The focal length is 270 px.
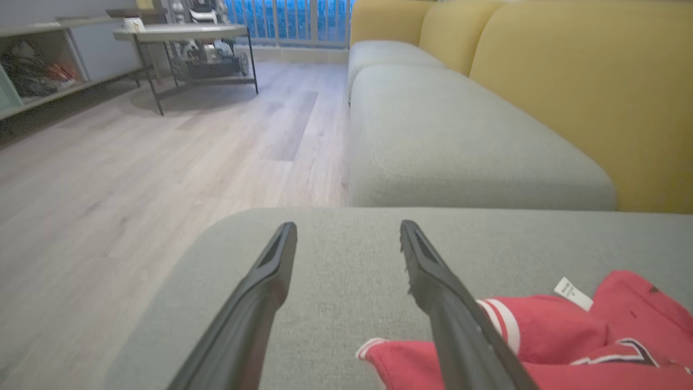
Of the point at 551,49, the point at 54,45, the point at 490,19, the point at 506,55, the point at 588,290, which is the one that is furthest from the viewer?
the point at 54,45

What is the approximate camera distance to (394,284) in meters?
0.269

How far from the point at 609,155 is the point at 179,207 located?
1.254 m

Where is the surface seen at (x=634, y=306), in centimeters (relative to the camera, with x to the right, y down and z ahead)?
(27.1, 11.1, 23.1)

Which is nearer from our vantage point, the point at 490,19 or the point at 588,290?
the point at 588,290

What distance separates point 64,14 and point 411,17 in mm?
2471

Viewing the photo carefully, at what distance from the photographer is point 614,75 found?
57.5 centimetres

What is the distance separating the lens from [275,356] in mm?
215

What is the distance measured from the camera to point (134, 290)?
2.273 ft

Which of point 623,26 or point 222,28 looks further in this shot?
point 222,28

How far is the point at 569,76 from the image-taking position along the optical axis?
2.303ft

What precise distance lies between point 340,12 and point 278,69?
3.377 ft

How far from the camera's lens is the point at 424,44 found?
1.996 meters

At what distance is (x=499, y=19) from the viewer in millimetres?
1080

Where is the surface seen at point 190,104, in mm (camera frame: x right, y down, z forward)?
(-1030, -559, 1755)

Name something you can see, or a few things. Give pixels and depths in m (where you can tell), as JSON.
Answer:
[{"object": "dark-legged side table", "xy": [179, 32], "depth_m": 1.396}, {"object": "cloth", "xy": [546, 330]}, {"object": "wooden floor", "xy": [135, 162], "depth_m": 1.168}]

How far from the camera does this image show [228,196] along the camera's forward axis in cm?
100.1

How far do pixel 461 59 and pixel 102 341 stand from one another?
1740 mm
